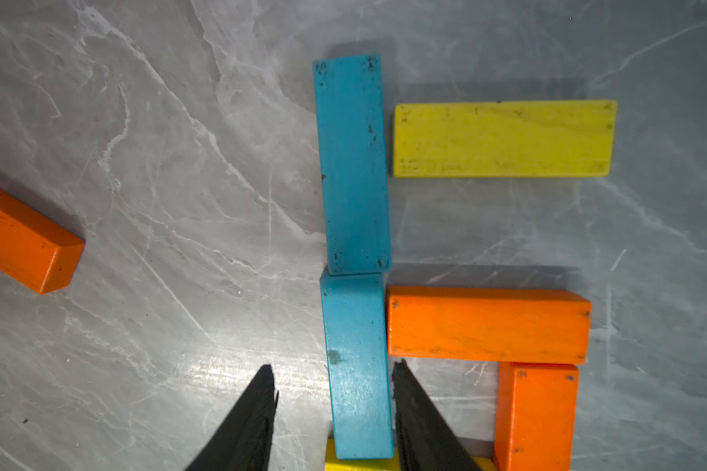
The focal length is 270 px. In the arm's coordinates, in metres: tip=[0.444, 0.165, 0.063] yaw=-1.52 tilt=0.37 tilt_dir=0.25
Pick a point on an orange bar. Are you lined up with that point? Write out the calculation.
Orange bar: at (444, 323)
Going straight down, the gripper lands at: (342, 332)
Gap right in the image ≈ 0.048 m
Gap up in the image ≈ 0.007 m
Image right, in the arm's axes = (cos(yaw), sin(yaw)) = (cos(-1.52), sin(-1.52)) = (0.051, -0.999)
Image up, in the arm's axes = (-sin(yaw), cos(yaw)) = (0.999, 0.051)
Move = gap right * image right + gap up * image up = 0.048 * (0.051, -0.999) + 0.007 * (0.999, 0.051) = (0.009, -0.048) m
Goal = tip + move = (0.444, 0.165) + (0.009, -0.048) = (0.453, 0.117) m
Distance to move = sqrt(0.009^2 + (-0.048)^2) = 0.049 m
Lined up (within 0.02 m)? 0.049 >= 0.02, so no
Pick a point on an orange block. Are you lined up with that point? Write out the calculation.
Orange block: at (537, 387)
Going straight down, the gripper lands at: (342, 332)
Gap right in the image ≈ 0.094 m
Gap up in the image ≈ -0.023 m
Image right, in the arm's axes = (cos(yaw), sin(yaw)) = (cos(-1.52), sin(-1.52)) = (0.051, -0.999)
Image up, in the arm's axes = (-sin(yaw), cos(yaw)) = (0.999, 0.051)
Move = gap right * image right + gap up * image up = 0.094 * (0.051, -0.999) + (-0.023) * (0.999, 0.051) = (-0.018, -0.095) m
Goal = tip + move = (0.444, 0.165) + (-0.018, -0.095) = (0.426, 0.070) m
Distance to move = sqrt((-0.018)^2 + (-0.095)^2) = 0.097 m
Lined up (within 0.02 m)? 0.097 >= 0.02, so no
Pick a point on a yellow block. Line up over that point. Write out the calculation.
Yellow block: at (537, 137)
Going straight down, the gripper lands at: (342, 332)
Gap right in the image ≈ 0.082 m
Gap up in the image ≈ 0.085 m
Image right, in the arm's axes = (cos(yaw), sin(yaw)) = (cos(-1.52), sin(-1.52)) = (0.051, -0.999)
Image up, in the arm's axes = (-sin(yaw), cos(yaw)) = (0.999, 0.051)
Move = gap right * image right + gap up * image up = 0.082 * (0.051, -0.999) + 0.085 * (0.999, 0.051) = (0.089, -0.078) m
Goal = tip + move = (0.444, 0.165) + (0.089, -0.078) = (0.533, 0.087) m
Distance to move = sqrt(0.089^2 + (-0.078)^2) = 0.118 m
Lined up already (within 0.02 m)? 0.118 >= 0.02, so no
